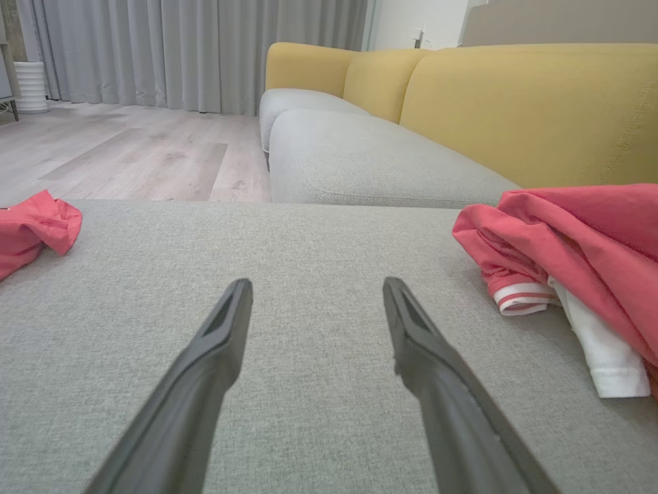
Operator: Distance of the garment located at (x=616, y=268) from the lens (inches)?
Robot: ~8.3 in
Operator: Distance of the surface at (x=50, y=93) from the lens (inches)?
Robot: ~116.7 in
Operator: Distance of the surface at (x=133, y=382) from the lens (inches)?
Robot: ~6.8 in
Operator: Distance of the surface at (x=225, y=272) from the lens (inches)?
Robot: ~10.6 in
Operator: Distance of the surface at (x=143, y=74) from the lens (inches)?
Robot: ~122.4 in
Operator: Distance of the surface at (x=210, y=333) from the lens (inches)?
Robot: ~3.2 in
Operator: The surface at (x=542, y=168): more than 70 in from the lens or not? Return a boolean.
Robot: false
